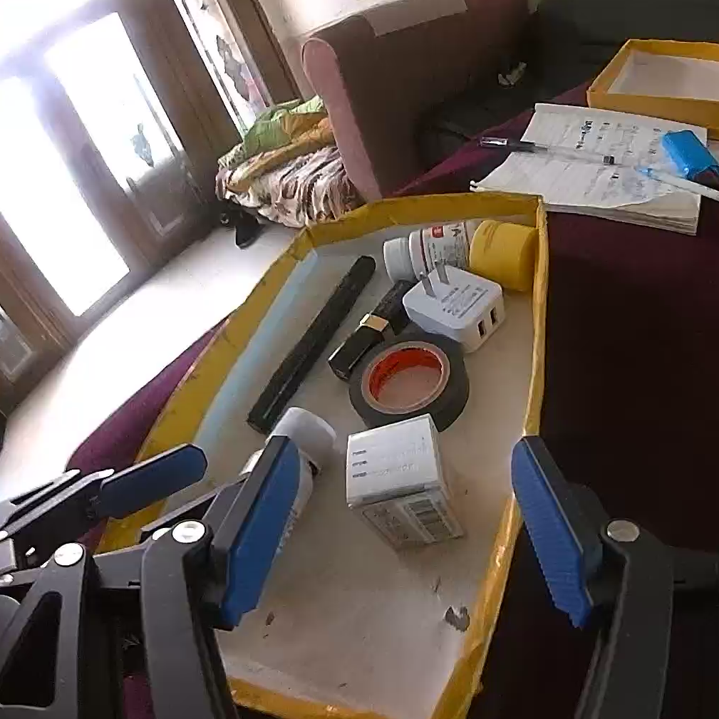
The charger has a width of 2.1 in.
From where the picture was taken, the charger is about 9.3 in away.
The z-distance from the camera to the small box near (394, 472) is 5.8 in.
